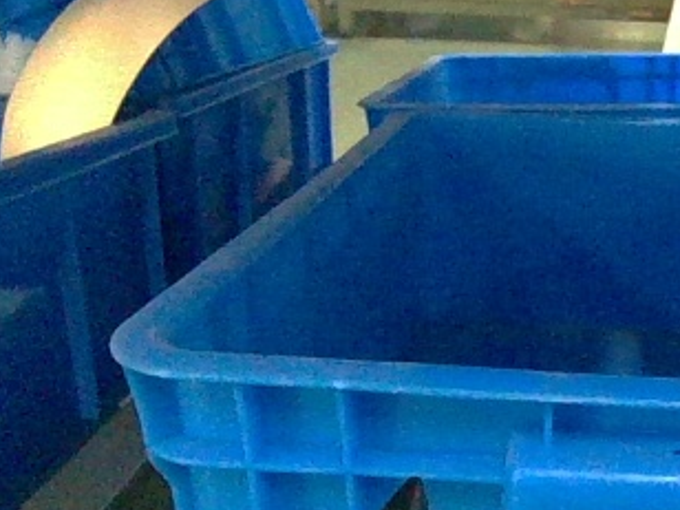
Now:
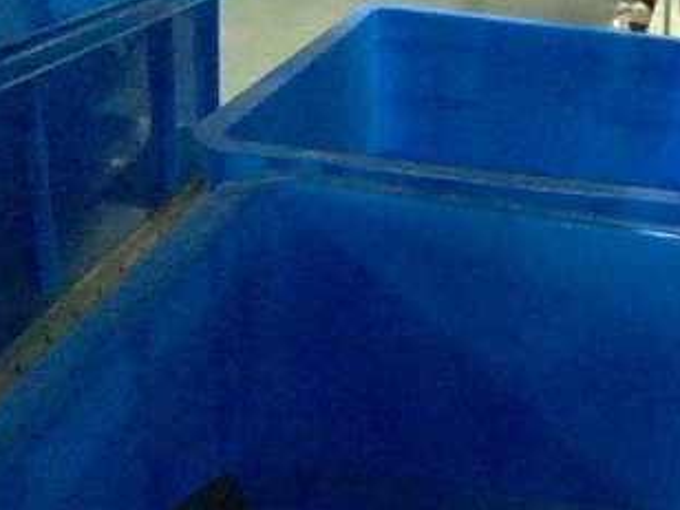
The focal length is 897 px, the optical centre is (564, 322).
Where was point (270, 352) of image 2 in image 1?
[425, 228]
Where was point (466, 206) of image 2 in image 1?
[544, 118]
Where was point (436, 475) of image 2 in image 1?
[537, 315]
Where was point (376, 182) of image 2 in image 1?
[485, 112]
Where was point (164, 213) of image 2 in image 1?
hidden
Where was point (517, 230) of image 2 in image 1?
[577, 129]
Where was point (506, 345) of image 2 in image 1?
[577, 211]
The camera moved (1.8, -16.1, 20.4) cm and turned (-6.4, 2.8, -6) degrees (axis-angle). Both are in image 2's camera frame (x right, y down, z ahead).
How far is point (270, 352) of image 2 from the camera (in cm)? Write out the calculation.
Same point in image 1: (425, 228)
Lens distortion: small
With the camera's turn undone = (425, 228) rotated by (6.4, -2.8, 6) degrees = (393, 107)
Disparity in y = 107 - 352 = -245 px
Pixels from centre = 107 - 322 = -215 px
Depth = (focal length * move down - pixels from centre * move ahead) / disparity = (897 * (-16.1) - (-215) * 20.4) / (-245) = (-14441.7 - (-4386)) / (-245) = -10055.7 / (-245) = 41.0 cm
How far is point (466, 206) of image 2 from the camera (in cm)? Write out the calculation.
Same point in image 1: (544, 118)
Lens distortion: small
With the camera's turn undone = (544, 118) rotated by (6.4, -2.8, 6) degrees = (526, 6)
Disparity in y = 6 - 206 = -200 px
Pixels from centre = 6 - 322 = -316 px
Depth = (focal length * move down - pixels from centre * move ahead) / disparity = (897 * (-16.1) - (-316) * 20.4) / (-200) = (-14441.7 - (-6446.4)) / (-200) = -7995.3 / (-200) = 40.0 cm
